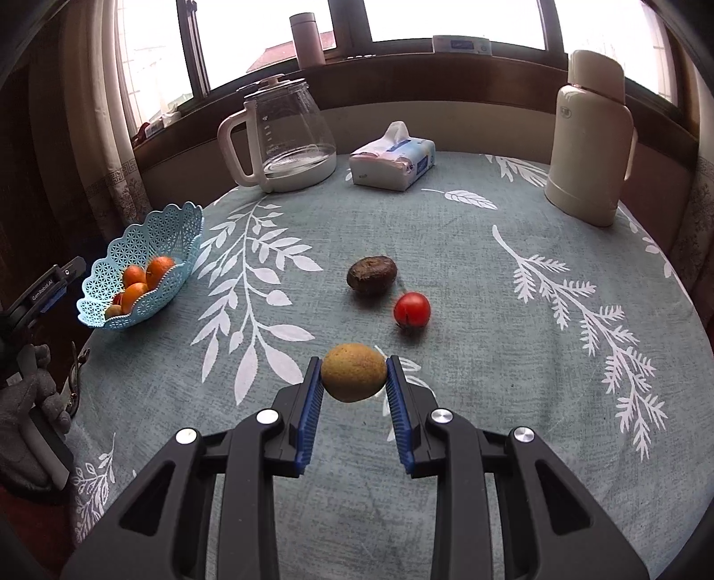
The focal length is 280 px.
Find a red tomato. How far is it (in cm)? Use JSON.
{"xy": [412, 310], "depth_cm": 18.8}
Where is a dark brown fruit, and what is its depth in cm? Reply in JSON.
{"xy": [371, 275], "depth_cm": 21.5}
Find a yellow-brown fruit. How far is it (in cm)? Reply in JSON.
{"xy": [354, 371], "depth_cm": 10.6}
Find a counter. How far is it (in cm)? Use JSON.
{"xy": [446, 223], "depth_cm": 28.2}
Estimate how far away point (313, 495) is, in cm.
12.3
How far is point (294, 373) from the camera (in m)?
0.189
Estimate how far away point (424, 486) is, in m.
0.121
